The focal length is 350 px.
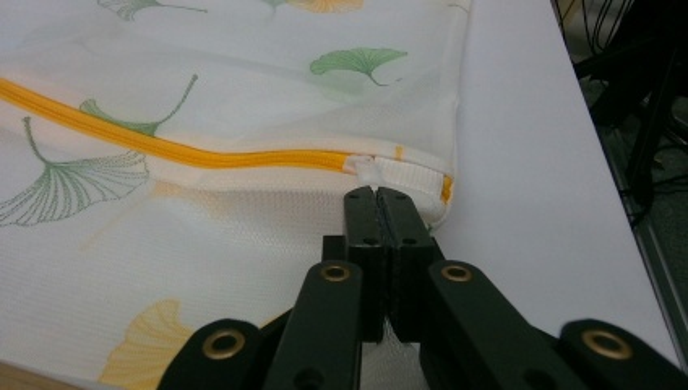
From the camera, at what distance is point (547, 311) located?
0.386ft

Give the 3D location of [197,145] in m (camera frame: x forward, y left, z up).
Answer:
(0.167, 0.070, 0.023)

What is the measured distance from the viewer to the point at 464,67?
211 mm

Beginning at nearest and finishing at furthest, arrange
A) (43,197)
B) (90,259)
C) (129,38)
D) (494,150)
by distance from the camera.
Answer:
(90,259), (43,197), (494,150), (129,38)

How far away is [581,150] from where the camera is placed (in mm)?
172

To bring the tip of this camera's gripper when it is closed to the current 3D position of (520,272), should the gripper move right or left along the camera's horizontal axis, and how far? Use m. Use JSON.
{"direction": "right", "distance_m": 0.055}

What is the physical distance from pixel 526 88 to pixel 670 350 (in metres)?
0.14

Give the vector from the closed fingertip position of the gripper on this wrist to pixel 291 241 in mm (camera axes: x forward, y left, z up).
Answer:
(12, 27, -10)

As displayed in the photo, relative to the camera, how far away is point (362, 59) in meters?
0.21

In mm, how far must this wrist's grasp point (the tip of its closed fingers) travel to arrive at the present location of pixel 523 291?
60

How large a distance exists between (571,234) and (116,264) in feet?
0.55

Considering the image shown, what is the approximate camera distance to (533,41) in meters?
0.24

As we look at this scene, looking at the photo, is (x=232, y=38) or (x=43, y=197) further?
(x=232, y=38)

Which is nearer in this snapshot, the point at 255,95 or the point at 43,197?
the point at 43,197

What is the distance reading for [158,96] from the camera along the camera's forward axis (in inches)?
7.38

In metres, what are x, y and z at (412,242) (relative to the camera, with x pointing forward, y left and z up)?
(0.080, -0.016, -0.011)

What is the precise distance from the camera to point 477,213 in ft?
0.47

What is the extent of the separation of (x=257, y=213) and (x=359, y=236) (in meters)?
0.06

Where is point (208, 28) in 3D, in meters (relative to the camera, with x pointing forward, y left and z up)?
(0.228, 0.088, 0.108)

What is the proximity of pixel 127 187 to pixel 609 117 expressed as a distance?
1.45 m

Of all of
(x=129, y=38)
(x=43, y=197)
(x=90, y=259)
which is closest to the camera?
(x=90, y=259)

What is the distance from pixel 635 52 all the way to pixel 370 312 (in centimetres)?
133.3

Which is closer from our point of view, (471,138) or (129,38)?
(471,138)

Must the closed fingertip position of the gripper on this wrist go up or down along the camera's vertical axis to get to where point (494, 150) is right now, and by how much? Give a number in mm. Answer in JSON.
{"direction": "up", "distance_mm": 28}

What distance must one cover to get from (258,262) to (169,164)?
0.241 ft

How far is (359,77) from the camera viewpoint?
0.670 ft

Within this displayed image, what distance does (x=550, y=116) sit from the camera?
0.616 ft
